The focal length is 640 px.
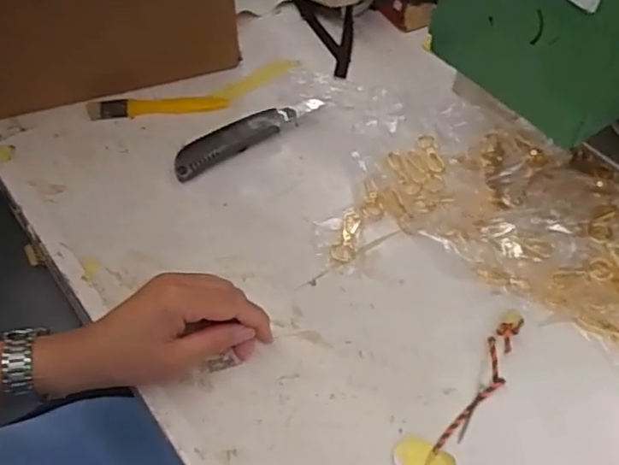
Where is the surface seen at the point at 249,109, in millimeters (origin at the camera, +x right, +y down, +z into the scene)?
(-67, -136, 709)

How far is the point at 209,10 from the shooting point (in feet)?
2.270

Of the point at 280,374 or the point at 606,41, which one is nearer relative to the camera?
the point at 606,41

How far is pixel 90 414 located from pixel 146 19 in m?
0.413

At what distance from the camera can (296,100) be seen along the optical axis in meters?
0.732

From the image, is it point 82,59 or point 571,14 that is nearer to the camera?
point 571,14

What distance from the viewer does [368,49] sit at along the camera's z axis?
32.01 inches

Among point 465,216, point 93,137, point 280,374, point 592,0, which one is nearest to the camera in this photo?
point 592,0

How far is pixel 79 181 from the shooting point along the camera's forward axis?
664 millimetres

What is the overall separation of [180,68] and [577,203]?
1.501 ft

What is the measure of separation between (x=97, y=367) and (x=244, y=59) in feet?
1.478

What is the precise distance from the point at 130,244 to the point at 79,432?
184mm

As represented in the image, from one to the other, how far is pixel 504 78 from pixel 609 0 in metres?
0.108

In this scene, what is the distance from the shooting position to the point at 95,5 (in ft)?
2.200

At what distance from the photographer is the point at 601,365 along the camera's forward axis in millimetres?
552

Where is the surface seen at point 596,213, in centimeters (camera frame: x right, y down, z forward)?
(27.8, -1.9, 62.2)

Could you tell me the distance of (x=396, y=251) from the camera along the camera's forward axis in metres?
0.617

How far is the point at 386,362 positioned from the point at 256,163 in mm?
257

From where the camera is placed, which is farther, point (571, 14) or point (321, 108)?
point (321, 108)

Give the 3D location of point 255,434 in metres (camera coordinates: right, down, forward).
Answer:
(-0.043, 0.161, 0.511)

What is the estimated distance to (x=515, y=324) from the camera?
561 millimetres

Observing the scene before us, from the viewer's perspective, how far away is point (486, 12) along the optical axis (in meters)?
0.481

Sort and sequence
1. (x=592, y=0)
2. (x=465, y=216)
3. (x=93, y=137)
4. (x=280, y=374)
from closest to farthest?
1. (x=592, y=0)
2. (x=280, y=374)
3. (x=465, y=216)
4. (x=93, y=137)
